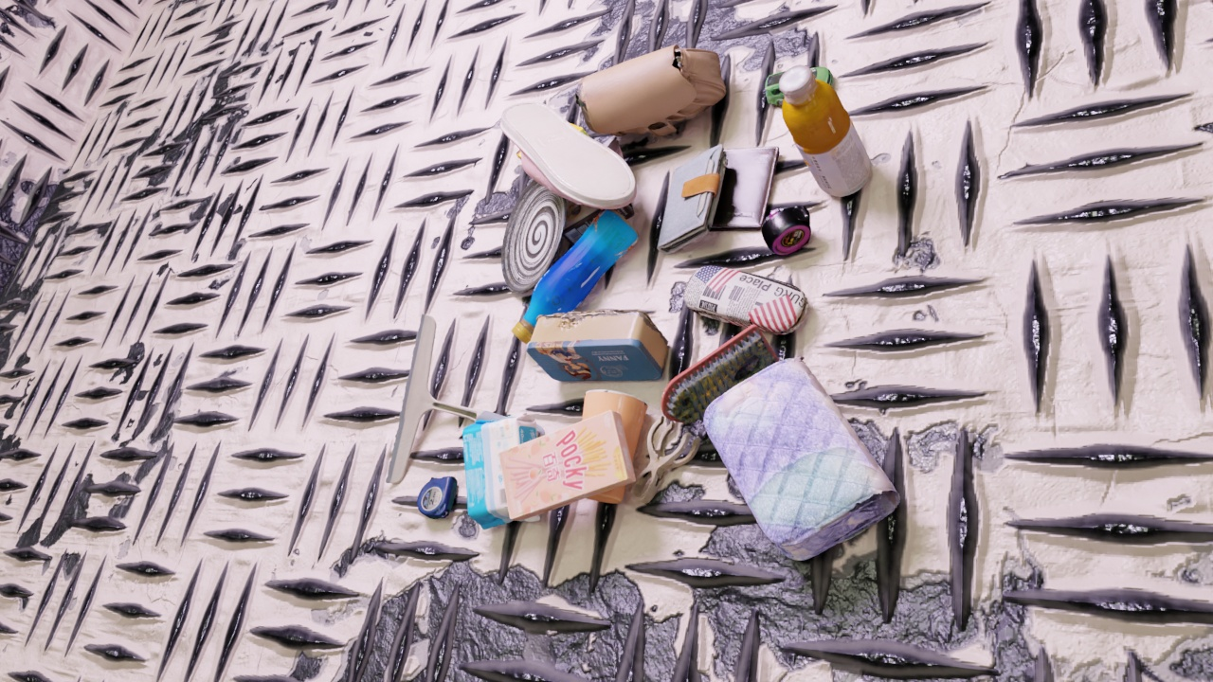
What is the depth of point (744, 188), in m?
1.140
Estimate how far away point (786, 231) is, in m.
1.036
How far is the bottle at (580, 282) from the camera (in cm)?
119.7
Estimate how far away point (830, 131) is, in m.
0.975
